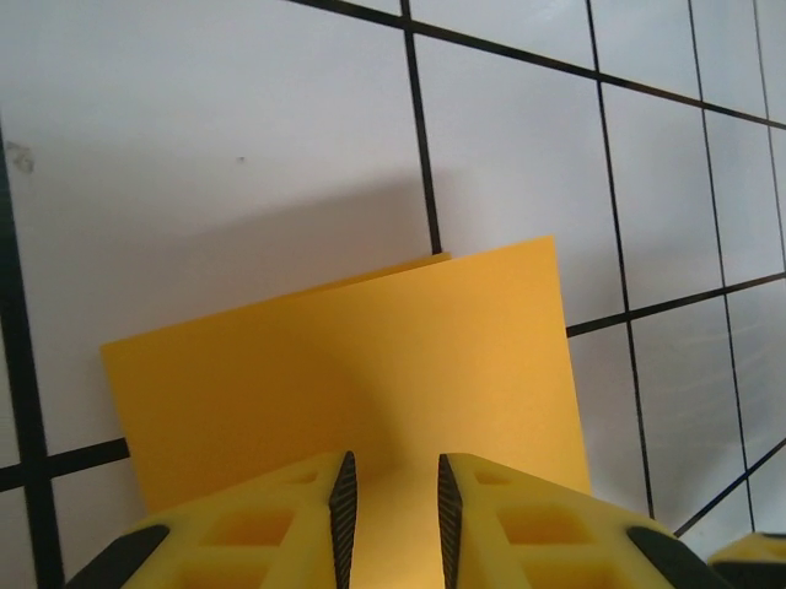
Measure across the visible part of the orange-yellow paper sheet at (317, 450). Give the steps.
Physical size ≈ 9.5 cm
Opposite edges: (143, 489), (573, 393)
Size in the image = √((573 − 143)² + (489 − 393)²) = 441 px
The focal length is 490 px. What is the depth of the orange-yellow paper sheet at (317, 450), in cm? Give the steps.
Distance from the camera = focal length × physical size / size in the image = 490 × 9.5 / 441 = 10.6 cm
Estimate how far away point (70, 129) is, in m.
0.09
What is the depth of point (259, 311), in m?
0.09
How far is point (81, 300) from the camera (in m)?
0.09
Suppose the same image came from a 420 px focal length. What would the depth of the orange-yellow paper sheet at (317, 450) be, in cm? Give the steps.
Distance from the camera = focal length × physical size / size in the image = 420 × 9.5 / 441 = 9.0 cm
